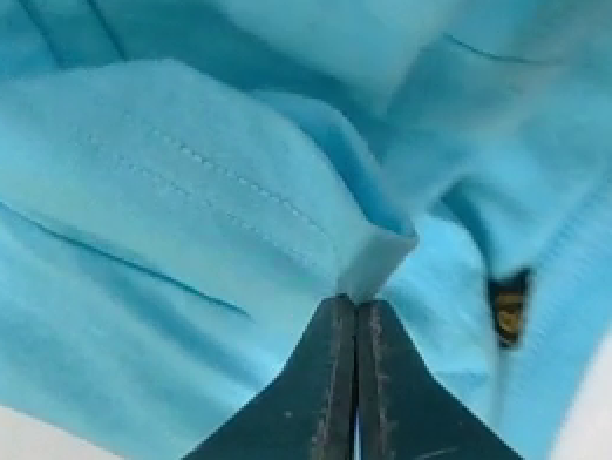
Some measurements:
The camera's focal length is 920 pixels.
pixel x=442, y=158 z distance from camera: 18.7 cm
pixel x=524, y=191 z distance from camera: 19.3 cm
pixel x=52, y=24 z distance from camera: 19.5 cm
